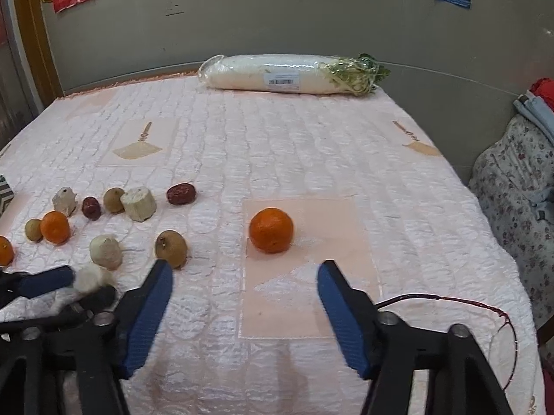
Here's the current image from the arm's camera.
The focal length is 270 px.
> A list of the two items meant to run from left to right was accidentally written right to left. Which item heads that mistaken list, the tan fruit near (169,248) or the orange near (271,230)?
the orange
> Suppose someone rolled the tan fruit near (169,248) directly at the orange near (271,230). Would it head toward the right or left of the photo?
right
